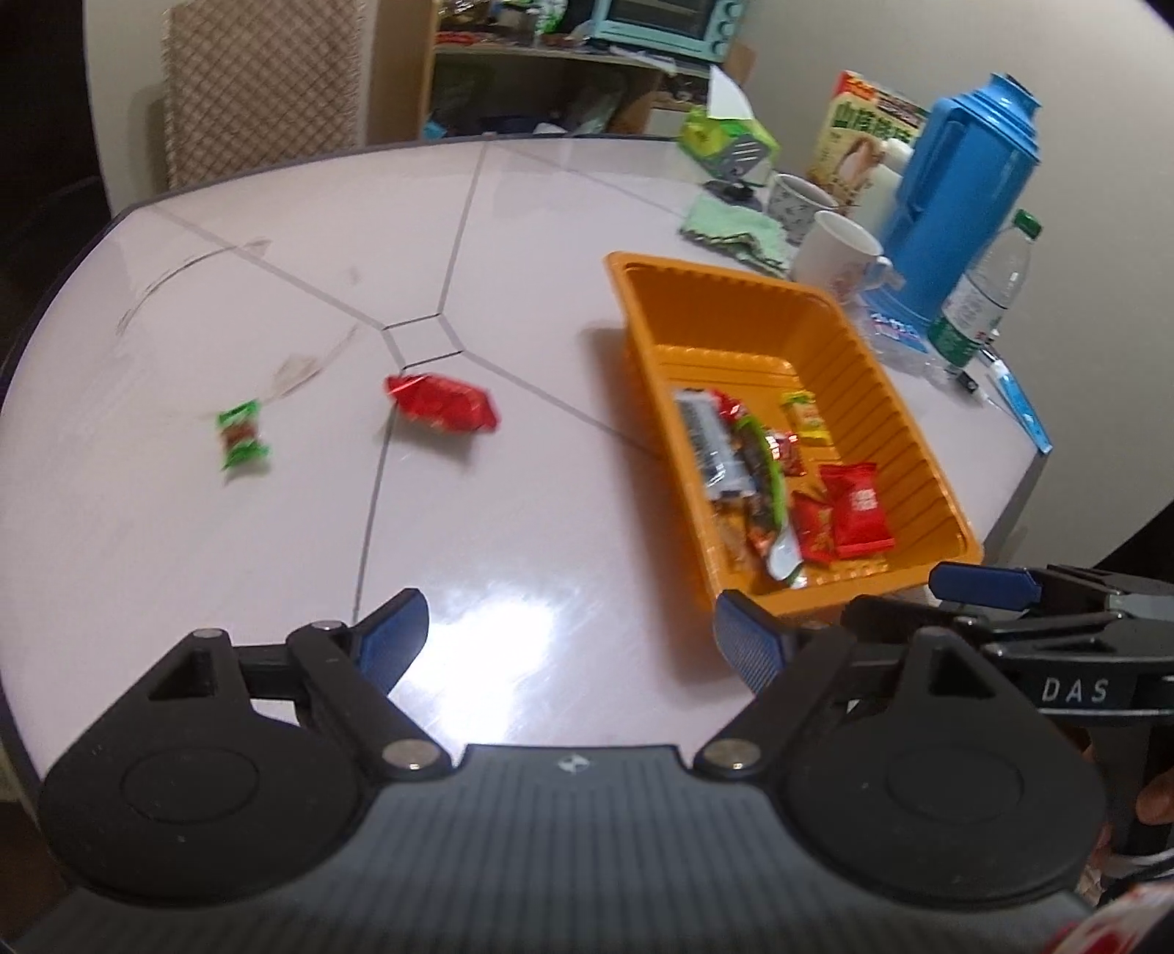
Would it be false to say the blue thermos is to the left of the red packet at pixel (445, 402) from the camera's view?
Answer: yes
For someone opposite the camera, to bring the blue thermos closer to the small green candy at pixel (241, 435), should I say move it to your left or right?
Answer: right
